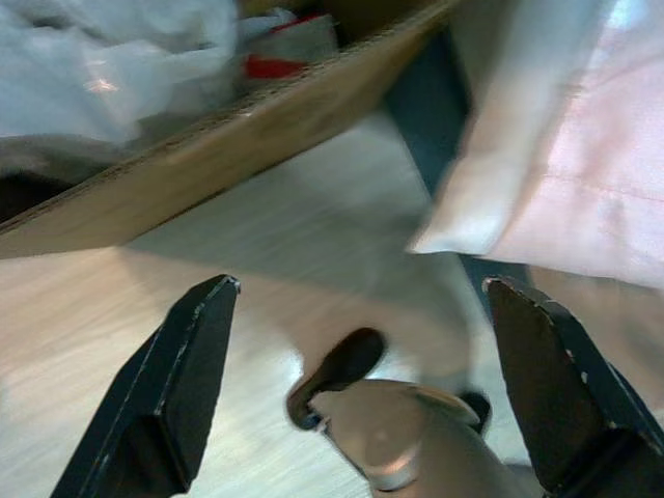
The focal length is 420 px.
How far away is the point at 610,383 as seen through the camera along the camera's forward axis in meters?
0.072

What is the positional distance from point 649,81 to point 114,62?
296mm

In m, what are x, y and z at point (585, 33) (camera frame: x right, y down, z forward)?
(0.118, -0.101, 0.197)

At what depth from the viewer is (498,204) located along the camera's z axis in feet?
0.737

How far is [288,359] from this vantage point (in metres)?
0.633

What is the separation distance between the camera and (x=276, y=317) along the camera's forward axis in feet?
2.071

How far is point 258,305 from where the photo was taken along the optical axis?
0.628 meters

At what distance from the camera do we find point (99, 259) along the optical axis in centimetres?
60.1

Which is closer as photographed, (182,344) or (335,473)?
(182,344)

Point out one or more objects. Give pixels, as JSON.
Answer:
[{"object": "cardboard box", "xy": [209, 156]}]

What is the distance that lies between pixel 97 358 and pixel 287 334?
275mm

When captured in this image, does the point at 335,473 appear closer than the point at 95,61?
No

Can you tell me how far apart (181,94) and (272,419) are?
0.496 m

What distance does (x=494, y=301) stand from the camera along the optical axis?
111 mm

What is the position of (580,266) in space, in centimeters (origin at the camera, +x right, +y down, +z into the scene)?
(12.8, 1.0, 21.8)

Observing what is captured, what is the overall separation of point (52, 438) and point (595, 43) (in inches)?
29.53

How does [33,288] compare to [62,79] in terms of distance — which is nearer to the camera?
[62,79]

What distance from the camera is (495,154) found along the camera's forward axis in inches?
8.86
